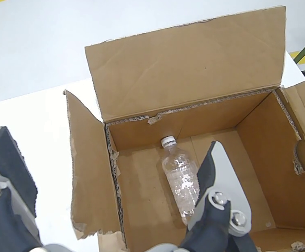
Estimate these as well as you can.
Operator: the depth at point (106, 8)?
Robot: Approximately 156.6 centimeters.
Operator: Estimate the distance between the camera and the box @ (269, 169).
Robot: Approximately 42.1 centimeters.
Operator: Checking: how far is point (190, 163) from point (202, 121)?
Robot: Approximately 9.0 centimeters.
Operator: How much further from the camera does point (73, 4) appear to be than point (202, 121)?
Robot: Approximately 115.0 centimeters.
